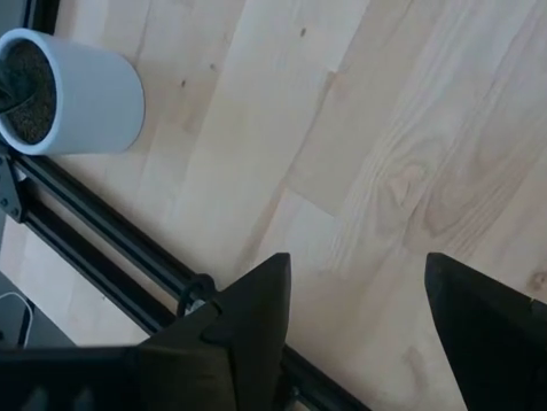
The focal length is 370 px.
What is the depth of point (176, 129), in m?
0.328
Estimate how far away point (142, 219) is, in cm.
36.2
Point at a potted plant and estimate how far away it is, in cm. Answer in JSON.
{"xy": [55, 87], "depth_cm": 27.6}
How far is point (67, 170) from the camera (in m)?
0.397
